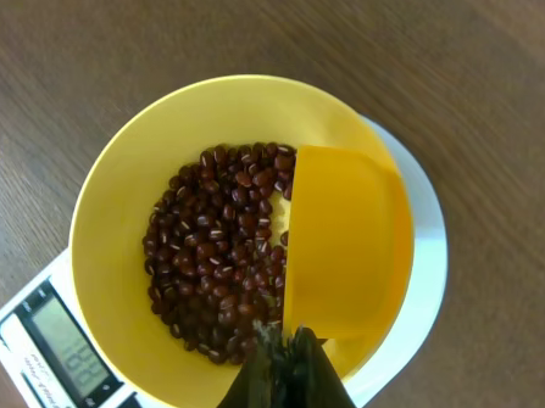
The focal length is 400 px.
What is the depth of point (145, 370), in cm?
13.5
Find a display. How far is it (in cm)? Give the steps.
Pixel: (83, 368)
Opposite edges: (44, 303), (94, 388)
Span in pixels = √((94 - 44)² + (388 - 303)²) = 99 px
Physical span ≈ 5.0 cm
Depth = focal length · physical span / span in pixels = 400 · 5.0 / 99 = 20.2 cm
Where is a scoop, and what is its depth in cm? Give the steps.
Pixel: (351, 222)
Opposite edges: (344, 338), (356, 151)
Span in pixels = √((356 - 344)² + (338 - 151)²) = 187 px
Physical span ≈ 5.6 cm
Depth = focal length · physical span / span in pixels = 400 · 5.6 / 187 = 12.0 cm
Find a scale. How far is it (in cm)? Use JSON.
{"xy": [72, 390], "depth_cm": 18.9}
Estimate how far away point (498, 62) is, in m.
0.24
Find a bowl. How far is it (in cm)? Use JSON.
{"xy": [235, 110], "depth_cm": 16.2}
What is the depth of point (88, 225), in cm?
14.4
